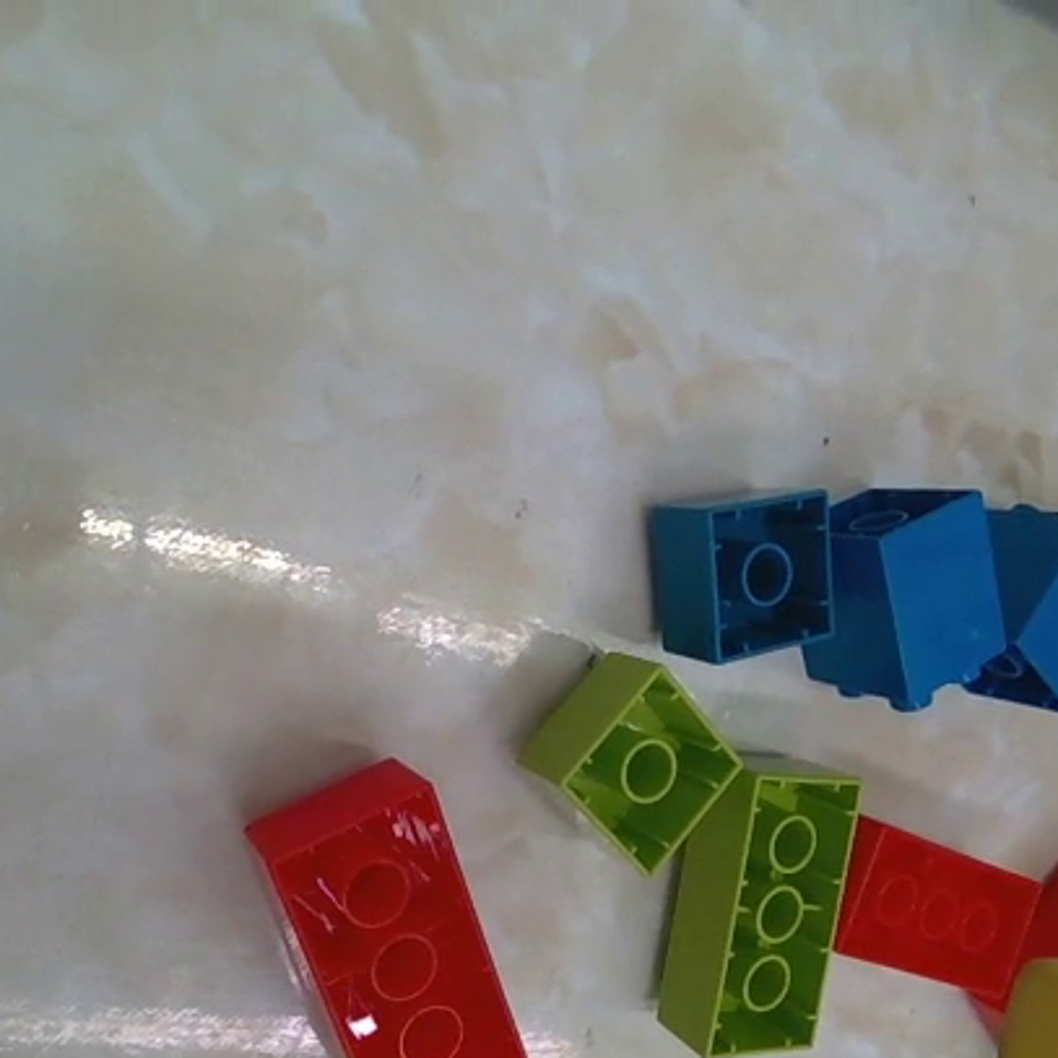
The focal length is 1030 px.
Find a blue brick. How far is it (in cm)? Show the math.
Location: (739, 560)
Opposite edges: (652, 583), (829, 572)
Size in pixels = √((829 - 652)² + (583 - 572)²) = 177 px
Physical size ≈ 3.7 cm
Depth = focal length · physical size / size in pixels = 1030 · 3.7 / 177 = 21.5 cm
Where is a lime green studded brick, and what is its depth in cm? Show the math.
Location: (760, 885)
Opposite edges: (728, 1053), (785, 760)
Size in pixels = √((785 - 728)² + (1053 - 760)²) = 298 px
Physical size ≈ 6.7 cm
Depth = focal length · physical size / size in pixels = 1030 · 6.7 / 298 = 23.2 cm
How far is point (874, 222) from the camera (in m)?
0.24
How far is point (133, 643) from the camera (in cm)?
17.9
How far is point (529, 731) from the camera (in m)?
0.22
